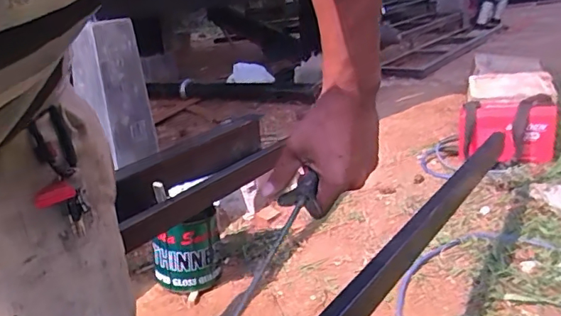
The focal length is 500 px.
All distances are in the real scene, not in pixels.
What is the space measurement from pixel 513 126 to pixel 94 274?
4.901 ft

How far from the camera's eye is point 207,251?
125.5 centimetres

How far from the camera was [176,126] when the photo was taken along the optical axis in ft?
8.246

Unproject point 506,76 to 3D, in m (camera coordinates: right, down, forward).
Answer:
(0.777, -0.281, 1.878)

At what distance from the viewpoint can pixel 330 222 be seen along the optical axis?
1.499m

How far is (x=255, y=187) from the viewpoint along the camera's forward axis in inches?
63.54

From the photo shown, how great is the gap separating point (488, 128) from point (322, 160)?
1.405 metres

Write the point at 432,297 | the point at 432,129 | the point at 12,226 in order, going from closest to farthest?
the point at 12,226 → the point at 432,297 → the point at 432,129

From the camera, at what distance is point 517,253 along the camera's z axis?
1.345 m

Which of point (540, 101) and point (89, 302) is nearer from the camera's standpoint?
point (89, 302)

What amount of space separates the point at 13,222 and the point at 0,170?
0.158 feet

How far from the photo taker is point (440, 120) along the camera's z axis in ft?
6.993

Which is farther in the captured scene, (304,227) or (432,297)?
(304,227)

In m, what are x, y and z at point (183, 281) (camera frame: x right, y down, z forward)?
(-0.251, 0.318, 1.257)

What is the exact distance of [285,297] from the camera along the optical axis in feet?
4.097

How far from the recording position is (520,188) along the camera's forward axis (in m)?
1.565

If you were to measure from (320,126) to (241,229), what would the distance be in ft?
3.661

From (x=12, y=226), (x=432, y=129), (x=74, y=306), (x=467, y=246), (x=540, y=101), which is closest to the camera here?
(x=12, y=226)

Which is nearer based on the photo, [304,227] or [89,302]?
[89,302]

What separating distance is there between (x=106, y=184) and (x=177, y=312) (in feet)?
2.473

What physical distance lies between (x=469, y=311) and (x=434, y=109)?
1263 mm

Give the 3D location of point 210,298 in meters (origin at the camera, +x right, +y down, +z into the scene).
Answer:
(-0.181, 0.361, 1.259)

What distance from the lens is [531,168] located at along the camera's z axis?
1.637 m
